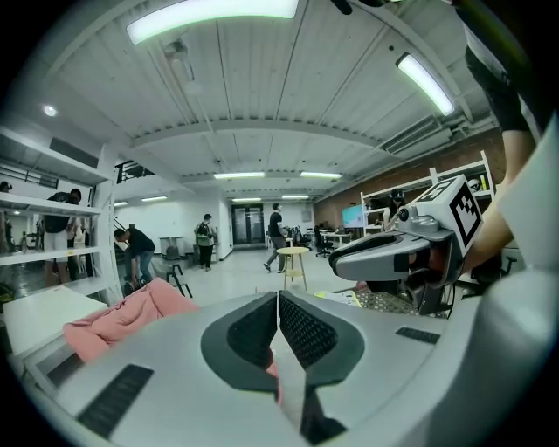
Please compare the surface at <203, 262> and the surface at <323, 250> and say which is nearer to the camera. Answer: the surface at <203, 262>
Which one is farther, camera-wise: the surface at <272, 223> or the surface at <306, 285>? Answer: the surface at <272, 223>
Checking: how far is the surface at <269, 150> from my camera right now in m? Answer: 2.80 m
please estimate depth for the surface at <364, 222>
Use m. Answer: 3.22 m
